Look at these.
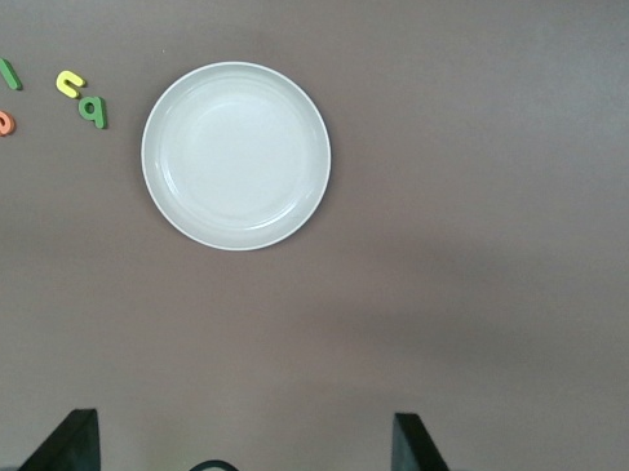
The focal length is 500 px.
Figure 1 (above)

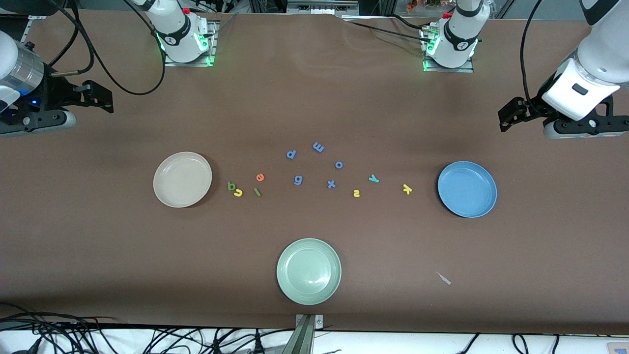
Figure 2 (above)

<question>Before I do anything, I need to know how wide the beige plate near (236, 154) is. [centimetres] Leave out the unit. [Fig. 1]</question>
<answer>20.1</answer>
